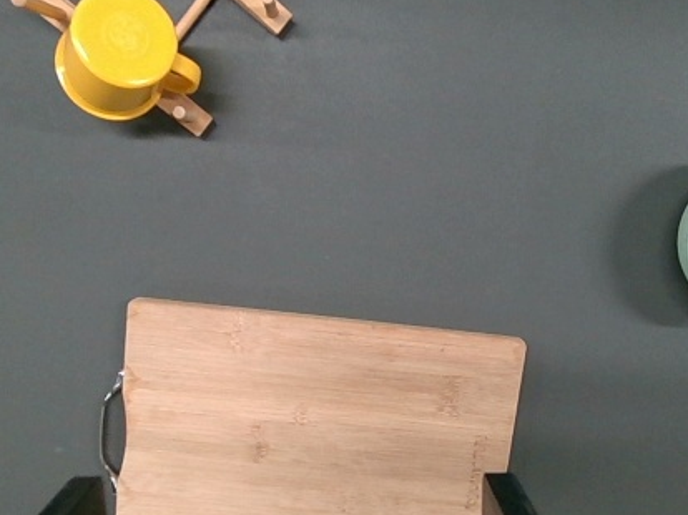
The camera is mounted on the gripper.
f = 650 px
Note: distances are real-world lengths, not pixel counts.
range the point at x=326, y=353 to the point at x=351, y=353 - 2.1 cm
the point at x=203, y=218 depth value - 52.8 cm
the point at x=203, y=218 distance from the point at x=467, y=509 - 33.1 cm
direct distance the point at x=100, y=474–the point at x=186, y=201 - 25.0 cm
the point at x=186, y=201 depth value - 52.6 cm
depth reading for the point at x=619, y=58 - 51.9 cm
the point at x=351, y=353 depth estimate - 53.0 cm
